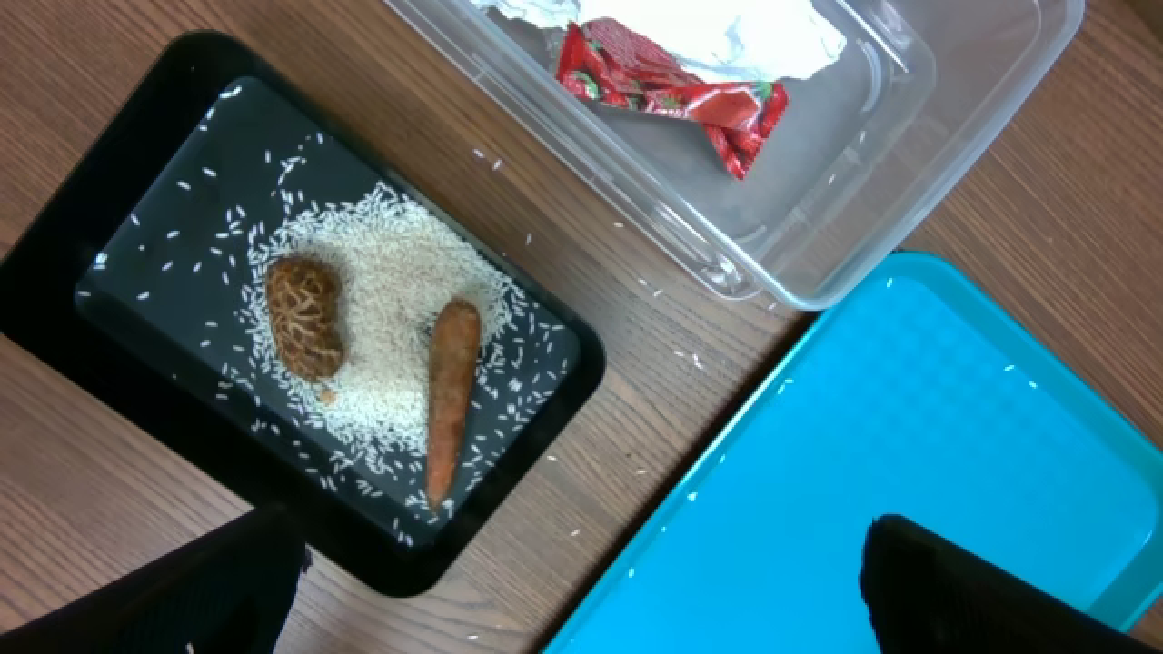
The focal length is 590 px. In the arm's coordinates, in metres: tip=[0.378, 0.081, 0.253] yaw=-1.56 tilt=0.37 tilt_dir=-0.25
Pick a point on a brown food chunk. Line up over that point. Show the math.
Brown food chunk: at (300, 280)
Going straight down, the gripper lands at: (536, 343)
Gap right in the picture ≈ -0.125 m
Gap up in the picture ≈ 0.036 m
Picture right, in the arm's axes = (cos(yaw), sin(yaw)) = (cos(-1.56), sin(-1.56)) = (0.011, -1.000)
Picture up, in the arm's axes = (-sin(yaw), cos(yaw)) = (1.000, 0.011)
Move = gap right × picture right + gap up × picture up = -0.125 × (0.011, -1.000) + 0.036 × (1.000, 0.011) = (0.035, 0.125) m
New position = tip + move = (0.378, 0.081) + (0.035, 0.125) = (0.413, 0.206) m
Distance to move = √(0.035² + 0.125²) = 0.130 m
Lined up before moving (within 0.02 m)? 0.130 ≥ 0.02, so no
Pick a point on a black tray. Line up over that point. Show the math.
Black tray: at (119, 342)
Going straight down, the gripper lands at: (536, 343)
Gap right in the picture ≈ -0.234 m
Gap up in the picture ≈ 0.001 m
Picture right, in the arm's axes = (cos(yaw), sin(yaw)) = (cos(-1.56), sin(-1.56)) = (0.011, -1.000)
Picture up, in the arm's axes = (-sin(yaw), cos(yaw)) = (1.000, 0.011)
Move = gap right × picture right + gap up × picture up = -0.234 × (0.011, -1.000) + 0.001 × (1.000, 0.011) = (-0.002, 0.234) m
New position = tip + move = (0.378, 0.081) + (-0.002, 0.234) = (0.376, 0.315) m
Distance to move = √((-0.002)² + 0.234²) = 0.234 m
Lined up before moving (within 0.02 m)? 0.234 ≥ 0.02, so no
